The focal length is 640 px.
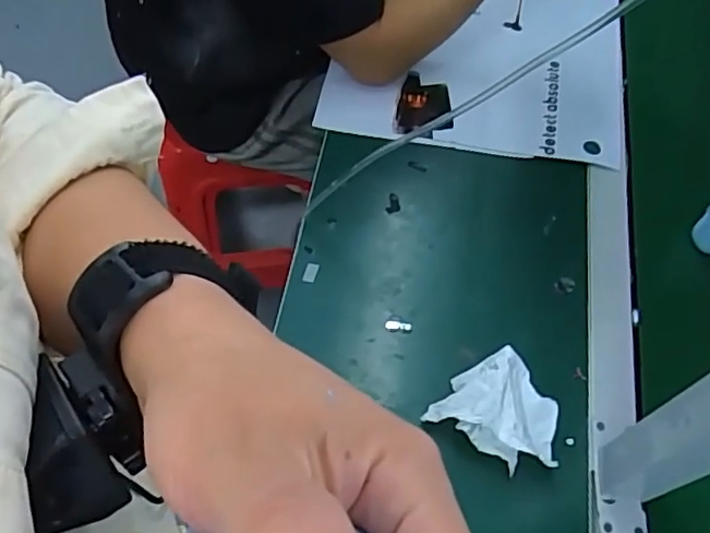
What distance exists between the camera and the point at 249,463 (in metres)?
0.141

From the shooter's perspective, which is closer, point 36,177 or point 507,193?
point 36,177

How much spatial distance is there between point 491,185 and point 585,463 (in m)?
0.307

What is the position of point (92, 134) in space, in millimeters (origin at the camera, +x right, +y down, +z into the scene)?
(-107, -54, 260)

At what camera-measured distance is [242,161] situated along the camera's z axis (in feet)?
3.213

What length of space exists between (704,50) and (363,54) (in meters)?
0.415

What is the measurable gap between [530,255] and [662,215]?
9.49 inches

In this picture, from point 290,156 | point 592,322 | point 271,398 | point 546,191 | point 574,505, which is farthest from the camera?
point 290,156

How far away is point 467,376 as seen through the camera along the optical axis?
576mm

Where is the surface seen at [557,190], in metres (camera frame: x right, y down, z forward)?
(0.221, -0.083, 0.710)

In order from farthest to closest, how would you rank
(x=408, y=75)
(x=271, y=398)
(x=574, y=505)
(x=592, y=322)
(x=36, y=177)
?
(x=408, y=75) → (x=592, y=322) → (x=574, y=505) → (x=36, y=177) → (x=271, y=398)

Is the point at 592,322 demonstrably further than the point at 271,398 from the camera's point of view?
Yes

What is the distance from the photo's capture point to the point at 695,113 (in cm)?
80.9

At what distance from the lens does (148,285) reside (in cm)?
19.8

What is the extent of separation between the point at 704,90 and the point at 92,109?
772mm

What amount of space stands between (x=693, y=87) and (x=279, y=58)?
1.725 ft

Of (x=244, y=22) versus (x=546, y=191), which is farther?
(x=244, y=22)

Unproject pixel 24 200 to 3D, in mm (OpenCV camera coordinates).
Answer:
(-131, -26, 252)

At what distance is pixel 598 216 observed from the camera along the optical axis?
2.286 ft

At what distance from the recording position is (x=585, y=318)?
63.8 centimetres

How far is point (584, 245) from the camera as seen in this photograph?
67.8 centimetres

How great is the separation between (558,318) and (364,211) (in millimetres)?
226

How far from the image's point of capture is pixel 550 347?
61.6 cm
